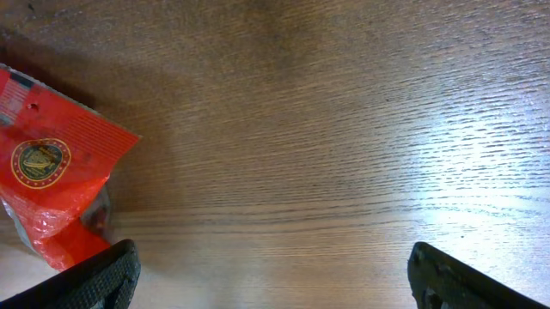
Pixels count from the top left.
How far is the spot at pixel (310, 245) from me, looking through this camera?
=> Around 21 cm.
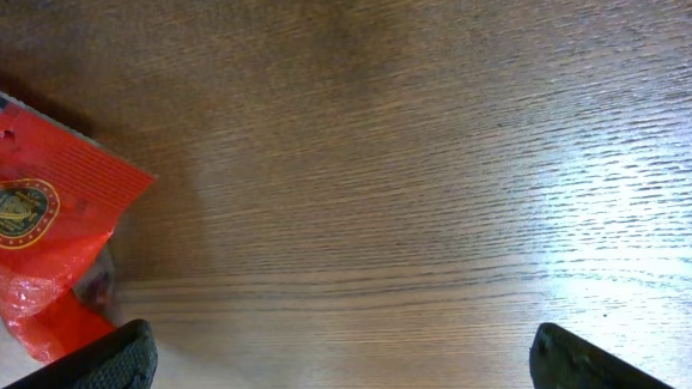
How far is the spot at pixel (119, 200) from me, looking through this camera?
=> Around 16 cm.
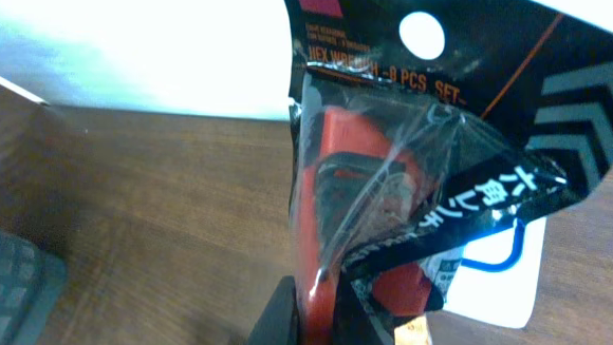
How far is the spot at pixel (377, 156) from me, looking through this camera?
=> Around 10 cm.
